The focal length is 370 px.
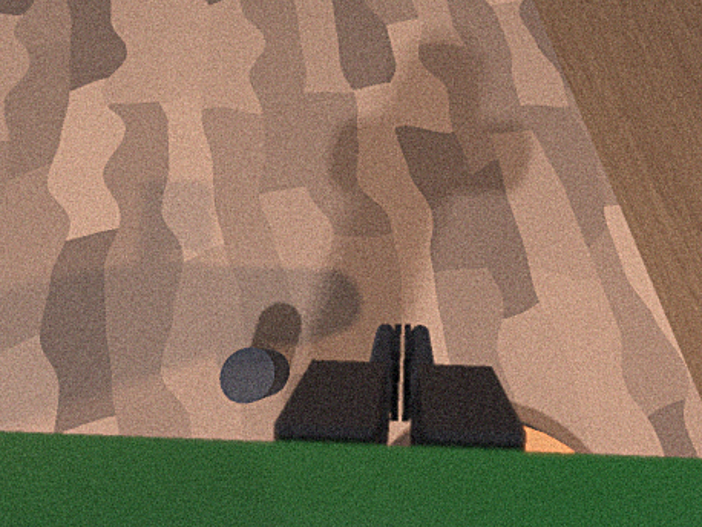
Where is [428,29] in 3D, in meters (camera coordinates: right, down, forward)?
(0.084, -0.249, 0.369)

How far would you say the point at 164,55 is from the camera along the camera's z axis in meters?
0.37

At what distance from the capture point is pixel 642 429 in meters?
0.26

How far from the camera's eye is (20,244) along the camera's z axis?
1.083ft

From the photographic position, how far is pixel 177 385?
0.969 ft

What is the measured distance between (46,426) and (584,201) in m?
0.45

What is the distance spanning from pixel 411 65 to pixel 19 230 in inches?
14.43

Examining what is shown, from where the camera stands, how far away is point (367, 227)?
0.32 m

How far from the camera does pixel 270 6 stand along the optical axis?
1.260ft

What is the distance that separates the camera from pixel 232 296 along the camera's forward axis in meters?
0.31

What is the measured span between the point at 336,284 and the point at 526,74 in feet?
0.95

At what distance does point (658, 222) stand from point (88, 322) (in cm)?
154.4

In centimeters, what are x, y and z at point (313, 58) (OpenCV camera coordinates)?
(-3.5, -20.6, 36.5)

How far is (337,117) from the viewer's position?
0.35 metres
